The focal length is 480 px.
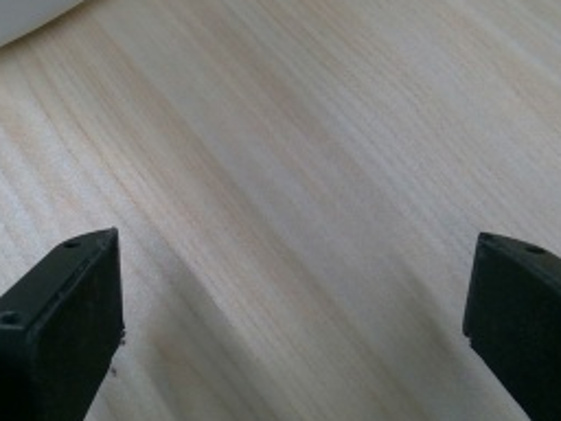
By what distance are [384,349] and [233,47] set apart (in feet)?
0.307

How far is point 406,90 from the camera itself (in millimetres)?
136

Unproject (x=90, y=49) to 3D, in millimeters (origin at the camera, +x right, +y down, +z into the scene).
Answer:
(-57, -48, 140)

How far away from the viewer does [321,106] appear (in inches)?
5.30

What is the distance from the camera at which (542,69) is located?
0.452 ft

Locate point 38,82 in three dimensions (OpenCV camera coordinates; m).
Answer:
(-0.072, -0.038, 0.137)

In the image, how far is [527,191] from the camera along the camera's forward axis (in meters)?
0.128

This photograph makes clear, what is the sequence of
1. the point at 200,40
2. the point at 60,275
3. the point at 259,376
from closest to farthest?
the point at 60,275, the point at 259,376, the point at 200,40

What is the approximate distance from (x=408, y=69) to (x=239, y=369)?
0.094 meters

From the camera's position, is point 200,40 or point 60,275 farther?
point 200,40

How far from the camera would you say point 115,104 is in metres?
0.135

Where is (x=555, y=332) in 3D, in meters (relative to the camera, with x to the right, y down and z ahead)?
(0.042, 0.019, 0.075)

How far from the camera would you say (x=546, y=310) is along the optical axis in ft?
0.250

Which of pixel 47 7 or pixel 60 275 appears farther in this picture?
pixel 47 7

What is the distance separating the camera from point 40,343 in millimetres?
59

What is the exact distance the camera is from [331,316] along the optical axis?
119mm

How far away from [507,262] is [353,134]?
0.194ft

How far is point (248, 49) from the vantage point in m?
0.140

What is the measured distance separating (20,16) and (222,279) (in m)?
0.091

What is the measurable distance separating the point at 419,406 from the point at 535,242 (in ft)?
0.166

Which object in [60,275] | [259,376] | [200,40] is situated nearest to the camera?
[60,275]

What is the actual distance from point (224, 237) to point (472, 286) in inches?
2.35
